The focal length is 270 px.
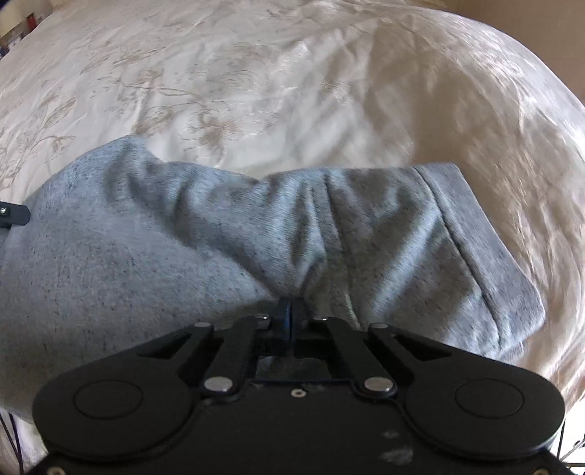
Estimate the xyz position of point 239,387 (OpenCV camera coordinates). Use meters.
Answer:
(-0.014, 0.032, 0.057)

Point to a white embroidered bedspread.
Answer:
(238, 80)

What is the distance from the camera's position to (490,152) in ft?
0.597

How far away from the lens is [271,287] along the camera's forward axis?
0.483 feet

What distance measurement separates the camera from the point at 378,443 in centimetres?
4.1

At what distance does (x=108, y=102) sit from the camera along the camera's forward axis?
9.58 inches

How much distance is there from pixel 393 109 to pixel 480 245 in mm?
168

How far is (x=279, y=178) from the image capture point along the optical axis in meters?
0.166

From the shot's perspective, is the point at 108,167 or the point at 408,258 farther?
the point at 108,167

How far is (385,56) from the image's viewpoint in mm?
256

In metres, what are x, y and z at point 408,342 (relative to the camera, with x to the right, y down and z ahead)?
(0.036, 0.031, 0.081)

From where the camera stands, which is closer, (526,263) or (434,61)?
(526,263)

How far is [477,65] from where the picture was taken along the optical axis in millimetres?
203

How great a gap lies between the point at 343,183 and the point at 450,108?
0.518 ft

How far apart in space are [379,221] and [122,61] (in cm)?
44.4

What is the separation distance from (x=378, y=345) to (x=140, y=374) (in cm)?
7.1

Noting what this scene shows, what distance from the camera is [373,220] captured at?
0.502ft

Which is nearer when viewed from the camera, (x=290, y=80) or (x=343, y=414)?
(x=343, y=414)
